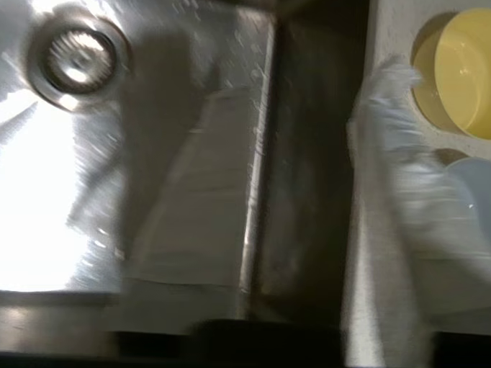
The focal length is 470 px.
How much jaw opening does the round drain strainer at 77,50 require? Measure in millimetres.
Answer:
110mm.
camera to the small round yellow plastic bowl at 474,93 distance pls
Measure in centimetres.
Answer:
48.6cm.
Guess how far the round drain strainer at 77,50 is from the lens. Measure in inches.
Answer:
21.9in.
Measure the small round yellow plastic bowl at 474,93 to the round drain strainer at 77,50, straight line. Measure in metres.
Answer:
0.454m.
